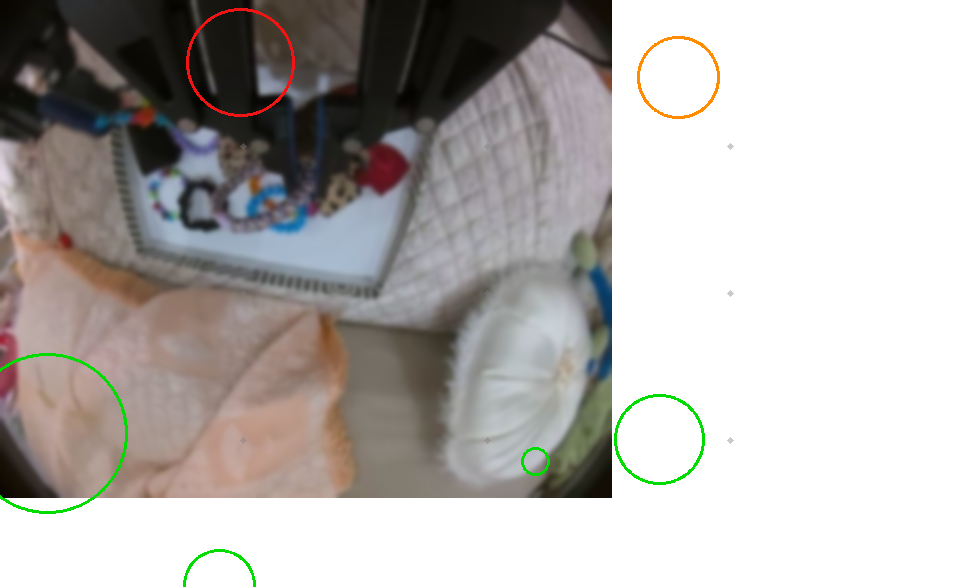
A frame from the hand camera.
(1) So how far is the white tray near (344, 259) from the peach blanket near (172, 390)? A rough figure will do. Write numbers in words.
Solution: Eleven inches
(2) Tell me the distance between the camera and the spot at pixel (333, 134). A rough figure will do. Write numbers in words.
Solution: Three inches
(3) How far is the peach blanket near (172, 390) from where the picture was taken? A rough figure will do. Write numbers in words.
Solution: Nine inches
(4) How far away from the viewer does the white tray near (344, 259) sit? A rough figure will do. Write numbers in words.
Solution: Eleven inches
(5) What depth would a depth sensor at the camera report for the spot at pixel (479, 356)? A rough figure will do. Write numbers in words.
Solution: Nine inches
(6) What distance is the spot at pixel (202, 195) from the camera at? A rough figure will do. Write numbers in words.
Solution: Ten inches
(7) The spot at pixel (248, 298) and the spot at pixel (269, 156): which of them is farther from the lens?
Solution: The spot at pixel (248, 298)
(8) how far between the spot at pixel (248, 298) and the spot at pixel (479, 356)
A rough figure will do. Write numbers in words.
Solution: Thirteen inches
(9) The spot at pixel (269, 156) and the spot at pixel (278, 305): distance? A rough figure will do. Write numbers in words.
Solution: Eleven inches
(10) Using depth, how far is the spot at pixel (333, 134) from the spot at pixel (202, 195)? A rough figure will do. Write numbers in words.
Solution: Nine inches
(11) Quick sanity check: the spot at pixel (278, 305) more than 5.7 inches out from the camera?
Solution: Yep
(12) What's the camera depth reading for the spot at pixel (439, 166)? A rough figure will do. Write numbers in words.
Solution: Eight inches
